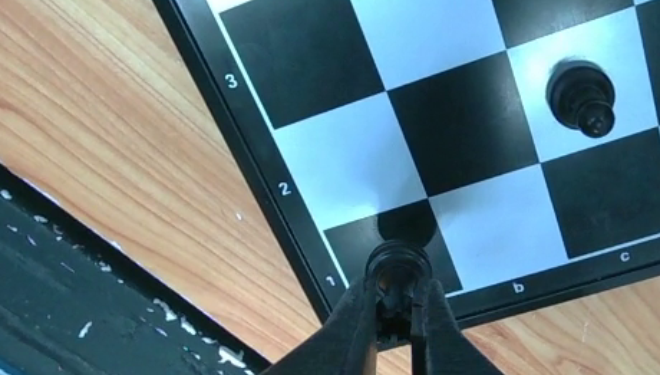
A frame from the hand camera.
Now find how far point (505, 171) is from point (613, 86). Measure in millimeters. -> 35
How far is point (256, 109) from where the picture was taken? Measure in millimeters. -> 165
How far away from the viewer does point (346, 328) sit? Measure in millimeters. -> 108
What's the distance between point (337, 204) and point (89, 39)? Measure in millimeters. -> 82
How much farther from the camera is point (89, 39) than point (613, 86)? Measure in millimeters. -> 40
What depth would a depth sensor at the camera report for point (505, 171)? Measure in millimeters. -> 160
